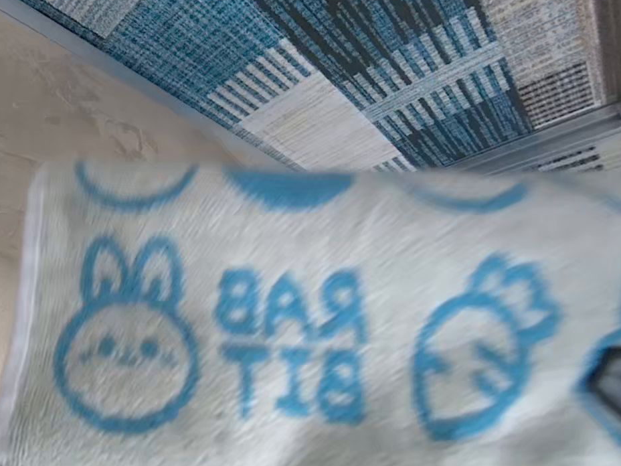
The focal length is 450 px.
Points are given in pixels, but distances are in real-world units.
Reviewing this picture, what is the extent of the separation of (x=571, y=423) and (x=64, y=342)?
17.1cm

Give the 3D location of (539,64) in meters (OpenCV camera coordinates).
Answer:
(0.234, -0.171, 0.641)

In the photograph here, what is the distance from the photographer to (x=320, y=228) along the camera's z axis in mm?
166

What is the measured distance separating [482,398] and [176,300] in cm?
10.6

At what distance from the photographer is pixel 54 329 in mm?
133

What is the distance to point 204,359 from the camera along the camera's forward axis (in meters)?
0.15

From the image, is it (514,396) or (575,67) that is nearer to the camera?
(514,396)

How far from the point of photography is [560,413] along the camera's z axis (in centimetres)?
18.1

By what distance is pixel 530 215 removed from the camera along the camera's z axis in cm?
18.6

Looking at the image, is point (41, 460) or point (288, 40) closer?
point (41, 460)

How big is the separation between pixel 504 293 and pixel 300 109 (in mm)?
456

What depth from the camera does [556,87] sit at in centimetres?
69.5

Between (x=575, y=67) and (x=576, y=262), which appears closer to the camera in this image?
(x=576, y=262)

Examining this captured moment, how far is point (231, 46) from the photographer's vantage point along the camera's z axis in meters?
0.47

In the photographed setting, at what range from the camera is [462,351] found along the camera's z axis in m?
0.17

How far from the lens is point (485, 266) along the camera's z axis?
0.18 metres

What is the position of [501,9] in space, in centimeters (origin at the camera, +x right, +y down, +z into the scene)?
(16.7, -19.8, 54.7)

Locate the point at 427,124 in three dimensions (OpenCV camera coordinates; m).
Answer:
(0.140, -0.131, 0.707)

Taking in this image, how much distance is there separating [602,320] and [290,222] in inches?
4.16

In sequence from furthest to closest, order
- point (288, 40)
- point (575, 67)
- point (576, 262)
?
point (575, 67), point (288, 40), point (576, 262)

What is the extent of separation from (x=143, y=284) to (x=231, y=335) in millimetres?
34

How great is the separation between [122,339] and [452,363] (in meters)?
0.11

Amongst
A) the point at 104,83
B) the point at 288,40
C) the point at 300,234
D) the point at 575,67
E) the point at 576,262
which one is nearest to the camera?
the point at 300,234
